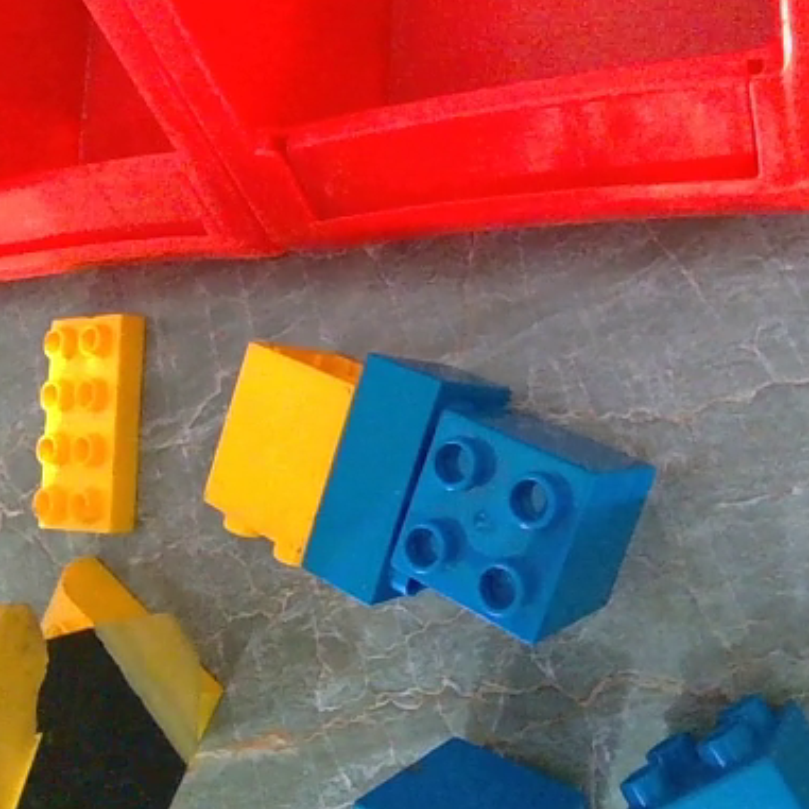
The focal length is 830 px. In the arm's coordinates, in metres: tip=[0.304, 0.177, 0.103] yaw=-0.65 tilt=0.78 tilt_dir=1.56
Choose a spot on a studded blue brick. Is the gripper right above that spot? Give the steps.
Studded blue brick: pixel (463, 799)
Going straight down, the gripper lands at: (681, 564)
Offset right in the image: about -0.036 m
Offset up in the image: about -0.044 m
Image right, in the arm's axes = (cos(yaw), sin(yaw)) = (cos(-0.65), sin(-0.65)) = (0.796, -0.605)
Image up, in the arm's axes = (-sin(yaw), cos(yaw)) = (0.605, 0.796)
Move = offset right * image right + offset up * image up = -0.036 * (0.796, -0.605) + (-0.044) * (0.605, 0.796) = (-0.055, -0.013) m
New position = tip + move = (0.304, 0.177) + (-0.055, -0.013) = (0.249, 0.164) m
Length of the move = sqrt((-0.055)^2 + (-0.013)^2) = 0.057 m
Lined up (within 0.02 m)? 0.057 >= 0.02, so no
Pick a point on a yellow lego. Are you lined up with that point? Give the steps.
Yellow lego: pixel (96, 353)
Going straight down, the gripper lands at: (681, 564)
Offset right in the image: about -0.162 m
Offset up in the image: about 0.051 m
Image right, in the arm's axes = (cos(yaw), sin(yaw)) = (cos(-0.65), sin(-0.65)) = (0.796, -0.605)
Image up, in the arm's axes = (-sin(yaw), cos(yaw)) = (0.605, 0.796)
Move = offset right * image right + offset up * image up = -0.162 * (0.796, -0.605) + 0.051 * (0.605, 0.796) = (-0.098, 0.139) m
New position = tip + move = (0.304, 0.177) + (-0.098, 0.139) = (0.206, 0.316) m
Length of the move = sqrt((-0.098)^2 + 0.139^2) = 0.170 m
Lined up (within 0.02 m)? 0.170 >= 0.02, so no
